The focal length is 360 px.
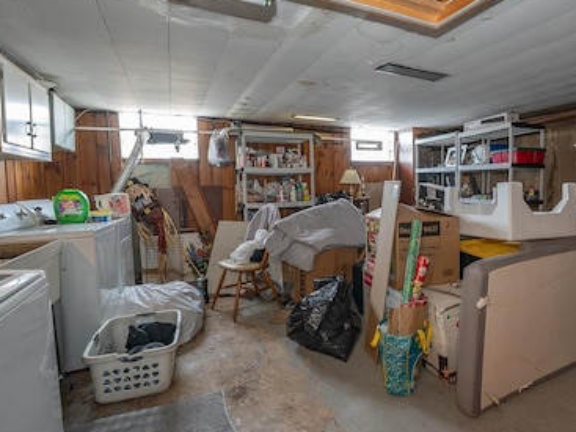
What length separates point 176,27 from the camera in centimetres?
228

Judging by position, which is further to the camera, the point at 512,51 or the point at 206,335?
the point at 206,335

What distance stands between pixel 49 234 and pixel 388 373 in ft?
7.73

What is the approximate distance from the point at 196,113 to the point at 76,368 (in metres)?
3.17

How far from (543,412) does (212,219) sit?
4.43m

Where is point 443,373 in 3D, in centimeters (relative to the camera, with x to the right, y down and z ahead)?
(97, 97, 202)

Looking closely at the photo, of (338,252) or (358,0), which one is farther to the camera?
(338,252)

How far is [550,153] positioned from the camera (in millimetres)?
3982

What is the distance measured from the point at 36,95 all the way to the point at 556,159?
547 centimetres

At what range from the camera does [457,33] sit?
2.02m

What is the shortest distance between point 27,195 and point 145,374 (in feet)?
8.62

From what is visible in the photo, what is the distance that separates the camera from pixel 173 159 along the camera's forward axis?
17.2 ft

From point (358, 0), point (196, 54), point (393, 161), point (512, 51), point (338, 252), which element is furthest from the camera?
point (393, 161)

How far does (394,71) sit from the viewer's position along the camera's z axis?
2.74m

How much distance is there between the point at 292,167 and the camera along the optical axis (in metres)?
5.25

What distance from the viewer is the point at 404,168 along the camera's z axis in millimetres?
5943

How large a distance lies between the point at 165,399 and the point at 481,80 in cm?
336

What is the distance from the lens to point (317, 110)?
14.5 ft

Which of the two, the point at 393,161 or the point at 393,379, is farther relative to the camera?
the point at 393,161

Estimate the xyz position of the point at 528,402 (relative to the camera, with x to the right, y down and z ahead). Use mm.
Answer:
(1351, 1051, 1731)

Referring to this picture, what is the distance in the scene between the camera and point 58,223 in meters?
3.47

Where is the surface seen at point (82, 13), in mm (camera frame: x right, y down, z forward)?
(-1015, -1072, 2185)

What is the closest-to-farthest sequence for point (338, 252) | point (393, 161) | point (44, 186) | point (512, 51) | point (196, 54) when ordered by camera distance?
point (512, 51) → point (196, 54) → point (338, 252) → point (44, 186) → point (393, 161)
